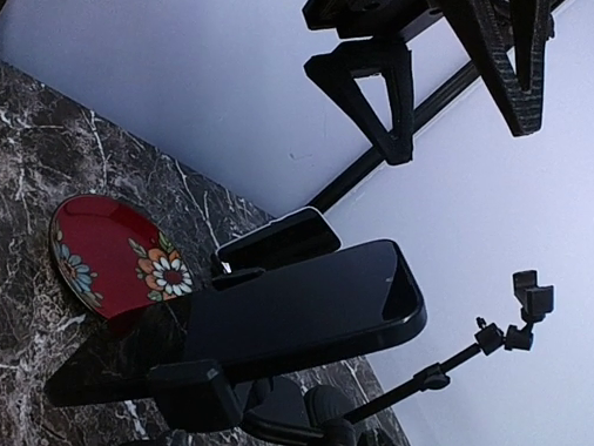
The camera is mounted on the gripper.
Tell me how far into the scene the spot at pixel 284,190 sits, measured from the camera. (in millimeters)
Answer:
around 844 mm
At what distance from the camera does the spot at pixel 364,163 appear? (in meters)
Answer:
around 0.870 m
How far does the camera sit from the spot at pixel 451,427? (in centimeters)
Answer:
around 57.3 cm
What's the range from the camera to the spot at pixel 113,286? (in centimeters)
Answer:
around 31.3 cm
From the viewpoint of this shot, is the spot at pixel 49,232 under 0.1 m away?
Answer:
no
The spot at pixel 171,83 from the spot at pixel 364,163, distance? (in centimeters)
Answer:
around 46.0 cm
